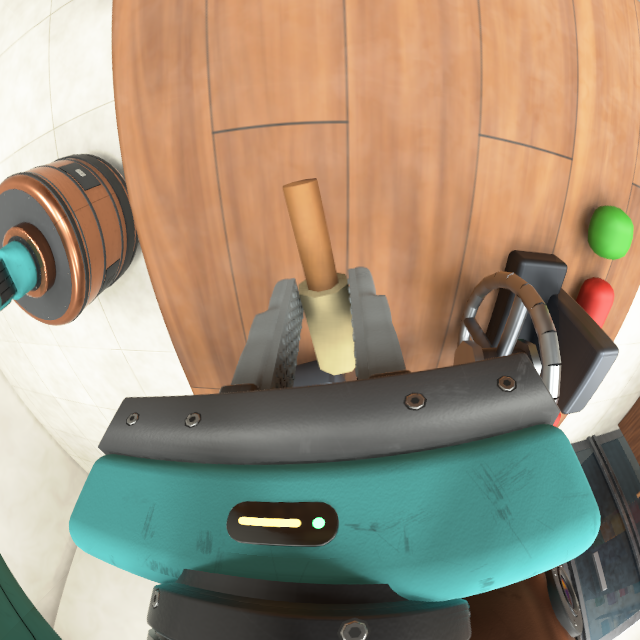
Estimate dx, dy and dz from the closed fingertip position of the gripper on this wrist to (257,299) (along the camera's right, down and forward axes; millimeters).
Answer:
(-76, -9, 199)

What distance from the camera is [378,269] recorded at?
12.71 inches

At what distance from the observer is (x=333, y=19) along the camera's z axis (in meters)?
0.176

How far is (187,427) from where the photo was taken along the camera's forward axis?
6.3 centimetres

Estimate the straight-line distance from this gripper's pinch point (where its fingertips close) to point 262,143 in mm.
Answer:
189

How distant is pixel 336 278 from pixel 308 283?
0.044 feet

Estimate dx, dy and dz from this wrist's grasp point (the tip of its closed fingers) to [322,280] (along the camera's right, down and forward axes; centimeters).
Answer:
(-0.1, -0.3, -1.4)

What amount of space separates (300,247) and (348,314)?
0.041m

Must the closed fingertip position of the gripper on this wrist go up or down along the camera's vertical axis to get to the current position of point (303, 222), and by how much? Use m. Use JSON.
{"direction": "up", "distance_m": 0.026}

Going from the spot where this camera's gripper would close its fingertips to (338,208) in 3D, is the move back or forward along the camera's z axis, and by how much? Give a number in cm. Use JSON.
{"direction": "forward", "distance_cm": 13.4}

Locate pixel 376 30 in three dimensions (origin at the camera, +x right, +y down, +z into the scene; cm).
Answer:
(5.1, -25.9, 18.1)

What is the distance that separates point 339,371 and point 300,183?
99 mm

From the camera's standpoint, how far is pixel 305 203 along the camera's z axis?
0.386ft

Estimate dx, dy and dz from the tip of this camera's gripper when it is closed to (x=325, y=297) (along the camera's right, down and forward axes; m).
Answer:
(0.000, 0.005, -0.014)

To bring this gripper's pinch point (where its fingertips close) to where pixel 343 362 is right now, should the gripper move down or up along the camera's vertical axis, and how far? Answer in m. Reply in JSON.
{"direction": "down", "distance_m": 0.038}

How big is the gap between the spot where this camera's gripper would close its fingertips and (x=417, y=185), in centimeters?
18.9

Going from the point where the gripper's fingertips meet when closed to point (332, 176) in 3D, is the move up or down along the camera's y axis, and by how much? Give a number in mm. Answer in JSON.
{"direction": "up", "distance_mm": 122}

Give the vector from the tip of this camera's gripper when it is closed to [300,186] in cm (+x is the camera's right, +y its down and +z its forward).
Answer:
(-1.0, -3.9, -3.8)

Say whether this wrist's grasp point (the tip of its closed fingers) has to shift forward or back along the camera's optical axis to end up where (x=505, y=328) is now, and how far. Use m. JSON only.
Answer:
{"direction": "forward", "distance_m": 0.089}

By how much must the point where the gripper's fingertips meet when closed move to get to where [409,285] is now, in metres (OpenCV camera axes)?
(0.099, -0.024, 0.180)
